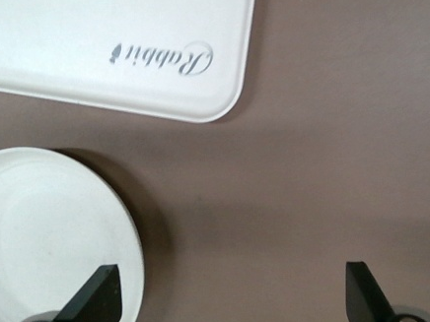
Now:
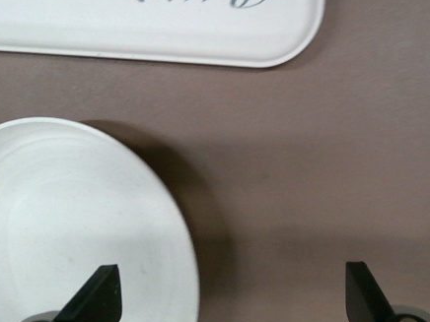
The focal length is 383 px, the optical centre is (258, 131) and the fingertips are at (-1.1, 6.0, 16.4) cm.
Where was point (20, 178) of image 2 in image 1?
[11, 189]
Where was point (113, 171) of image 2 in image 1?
[85, 188]
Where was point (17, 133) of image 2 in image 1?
[10, 157]
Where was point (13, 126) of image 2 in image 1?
[6, 153]
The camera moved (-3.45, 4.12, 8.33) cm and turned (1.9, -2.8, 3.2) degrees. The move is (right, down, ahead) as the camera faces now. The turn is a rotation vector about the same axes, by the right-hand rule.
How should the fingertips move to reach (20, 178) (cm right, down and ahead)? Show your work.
In image 1: (11, 189)
Lens distortion: small
With the camera's turn undone = (11, 189) rotated by (-1.9, 2.8, -3.2) degrees = (39, 213)
Disparity in y = 213 − 178 = 35 px
Pixels from centre = 213 − 131 = 82 px
Depth = (focal length × move down − pixels from centre × move ahead) ÷ disparity = (383 × 4.12 − 82 × 8.33) ÷ 35 = (1577.96 − 683.06) ÷ 35 = 894.9 ÷ 35 = 25.6 cm
Right of the camera ≈ -16.1 cm
Down from the camera ≈ 3.2 cm
Offset = (right, down, depth) − fingertips = (-16.1, 3.2, 25.6) − (-1.1, 6.0, 16.4) = (-15.0, -2.8, 9.2) cm
Would closing now pinch that exact spot? no
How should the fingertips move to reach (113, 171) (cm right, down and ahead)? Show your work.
In image 1: (85, 188)
Lens distortion: small
With the camera's turn undone = (85, 188) rotated by (-1.9, 2.8, -3.2) degrees = (110, 209)
Disparity in y = 209 − 171 = 38 px
Pixels from centre = 209 − 131 = 78 px
Depth = (focal length × move down − pixels from centre × move ahead) ÷ disparity = (383 × 4.12 − 78 × 8.33) ÷ 38 = (1577.96 − 649.74) ÷ 38 = 928.22 ÷ 38 = 24.4 cm
Right of the camera = (x − centre x) × depth ÷ focal length = (113 − 258) × 24.4 ÷ 383 = -9.2 cm
Down from the camera = (y − centre y) × depth ÷ focal length = (171 − 131) × 24.4 ÷ 383 = 2.5 cm
Offset = (right, down, depth) − fingertips = (-9.2, 2.5, 24.4) − (-1.1, 6.0, 16.4) = (-8.1, -3.5, 8.0) cm
Would closing now pinch that exact spot? no
